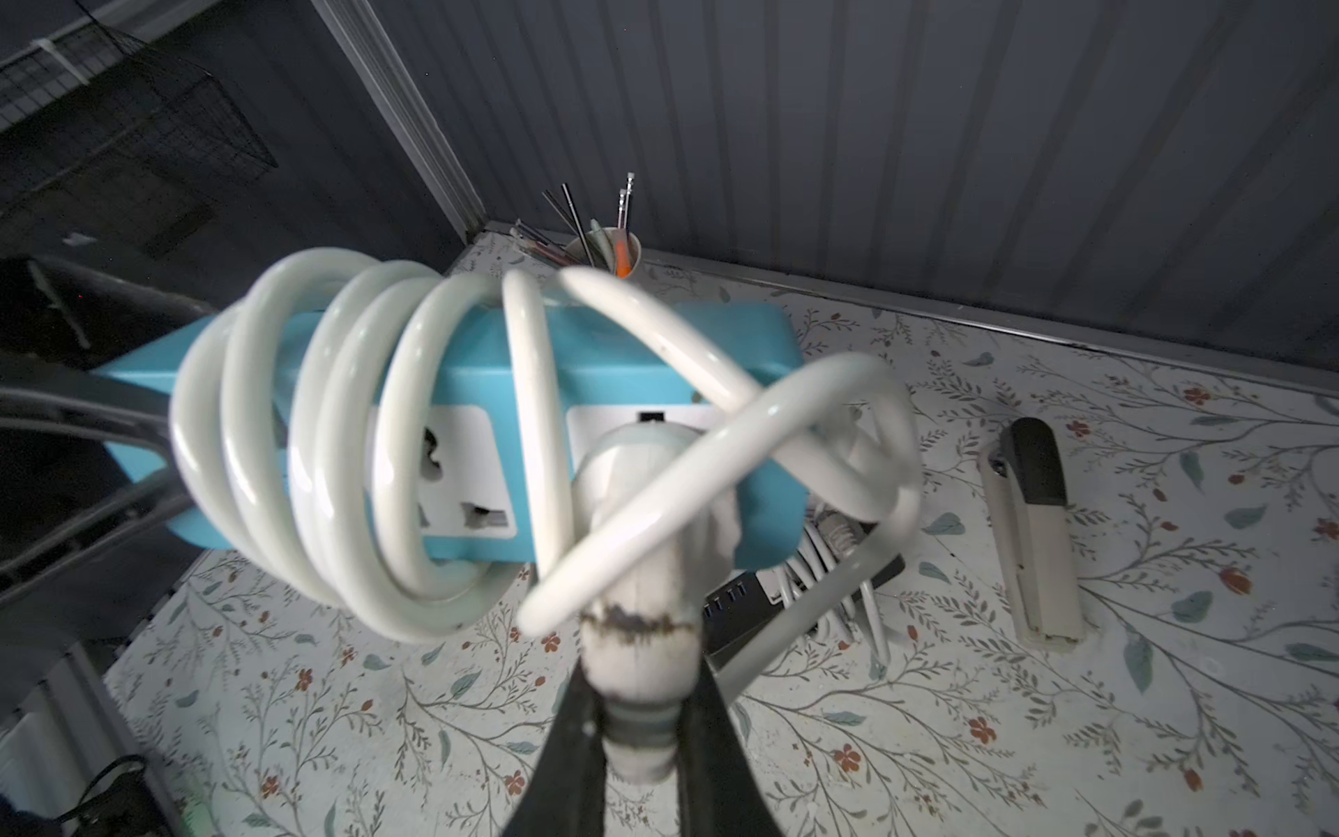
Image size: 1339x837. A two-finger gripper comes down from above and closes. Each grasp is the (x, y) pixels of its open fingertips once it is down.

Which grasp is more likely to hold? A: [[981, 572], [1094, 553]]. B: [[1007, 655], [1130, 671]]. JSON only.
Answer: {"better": "A", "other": "off_balance"}

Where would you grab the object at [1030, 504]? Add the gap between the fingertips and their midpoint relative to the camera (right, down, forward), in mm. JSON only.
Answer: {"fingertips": [[983, 514], [1082, 525]], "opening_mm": 60, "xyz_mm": [285, 76, 349]}

